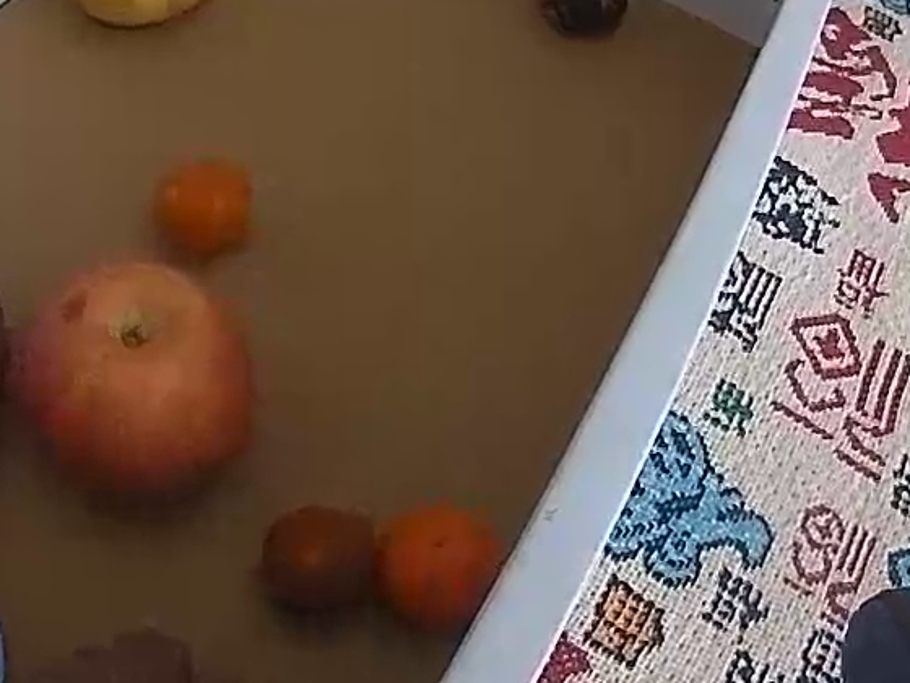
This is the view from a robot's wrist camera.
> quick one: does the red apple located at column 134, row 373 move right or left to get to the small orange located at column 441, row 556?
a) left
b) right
b
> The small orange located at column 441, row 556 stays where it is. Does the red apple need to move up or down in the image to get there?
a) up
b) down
b
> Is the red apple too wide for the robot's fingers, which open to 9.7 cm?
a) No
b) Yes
a
